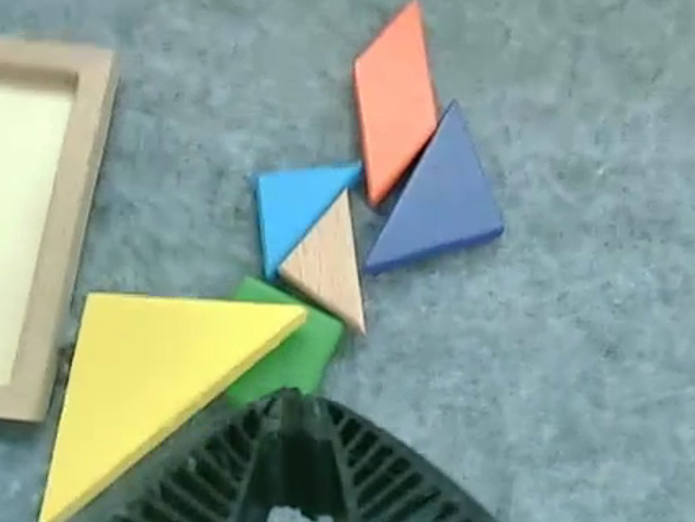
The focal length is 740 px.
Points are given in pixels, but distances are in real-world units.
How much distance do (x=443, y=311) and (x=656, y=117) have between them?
0.328 feet

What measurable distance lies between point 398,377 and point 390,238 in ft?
0.14

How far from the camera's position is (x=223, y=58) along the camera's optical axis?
0.824 ft

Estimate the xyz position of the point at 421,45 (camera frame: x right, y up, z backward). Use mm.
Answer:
(25, 72, -247)

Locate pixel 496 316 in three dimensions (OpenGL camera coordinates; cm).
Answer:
(4.6, -1.7, -22.7)

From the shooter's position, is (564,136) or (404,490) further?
(564,136)

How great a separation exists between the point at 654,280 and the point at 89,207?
0.586 feet

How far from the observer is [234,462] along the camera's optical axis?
0.345 ft

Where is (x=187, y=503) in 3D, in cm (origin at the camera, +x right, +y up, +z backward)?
(-2.0, -3.1, -9.4)

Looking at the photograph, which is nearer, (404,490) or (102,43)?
(404,490)

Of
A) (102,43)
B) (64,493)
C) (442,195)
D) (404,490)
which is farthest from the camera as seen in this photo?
(102,43)

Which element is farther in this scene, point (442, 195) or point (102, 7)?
point (102, 7)

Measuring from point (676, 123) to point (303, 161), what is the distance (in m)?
0.12

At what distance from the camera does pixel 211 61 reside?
0.823 ft

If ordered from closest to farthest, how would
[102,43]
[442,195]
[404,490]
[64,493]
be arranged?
[404,490], [64,493], [442,195], [102,43]

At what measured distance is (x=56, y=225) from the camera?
22.3cm

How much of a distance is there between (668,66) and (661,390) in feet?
0.37

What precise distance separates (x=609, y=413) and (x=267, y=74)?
154mm

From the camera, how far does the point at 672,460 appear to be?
0.22 m

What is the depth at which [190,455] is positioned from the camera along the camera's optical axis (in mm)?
104

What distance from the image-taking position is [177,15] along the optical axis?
25.6 cm

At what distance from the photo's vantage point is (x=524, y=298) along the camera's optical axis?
228 millimetres

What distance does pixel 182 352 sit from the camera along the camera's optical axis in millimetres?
205
